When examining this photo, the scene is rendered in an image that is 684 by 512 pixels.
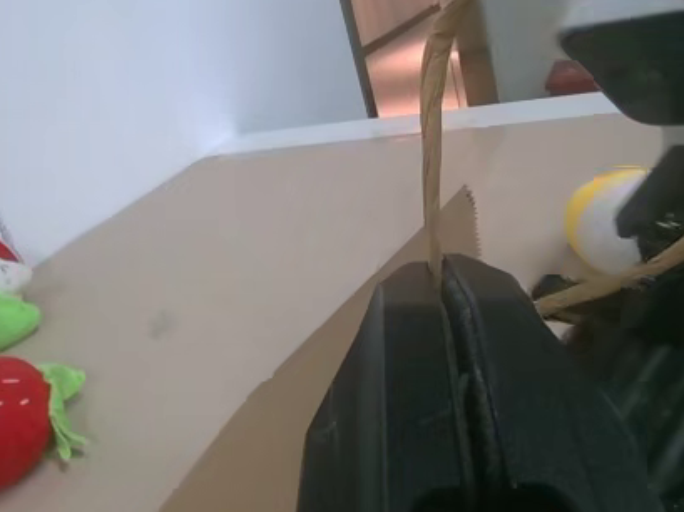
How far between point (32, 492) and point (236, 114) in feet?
2.228

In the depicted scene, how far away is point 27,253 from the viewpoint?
0.679 meters

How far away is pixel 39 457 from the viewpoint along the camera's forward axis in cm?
37.5

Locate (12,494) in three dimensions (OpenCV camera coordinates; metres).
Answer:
(-0.176, 0.128, 0.364)

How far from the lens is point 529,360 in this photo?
0.066m

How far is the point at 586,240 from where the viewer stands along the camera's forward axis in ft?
1.178

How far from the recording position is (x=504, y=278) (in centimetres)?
8.3

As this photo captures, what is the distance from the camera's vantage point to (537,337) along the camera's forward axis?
0.228ft

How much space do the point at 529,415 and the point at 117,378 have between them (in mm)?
418

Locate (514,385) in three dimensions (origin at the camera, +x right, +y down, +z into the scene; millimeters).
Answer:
(16, 12, 63)

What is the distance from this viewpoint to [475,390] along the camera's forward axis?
2.51 inches

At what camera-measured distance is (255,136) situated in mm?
946

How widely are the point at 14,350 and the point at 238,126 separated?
0.518 m

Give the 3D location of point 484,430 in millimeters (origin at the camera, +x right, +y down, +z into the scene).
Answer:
(13, 16, 61)

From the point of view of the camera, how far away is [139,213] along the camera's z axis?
0.762m
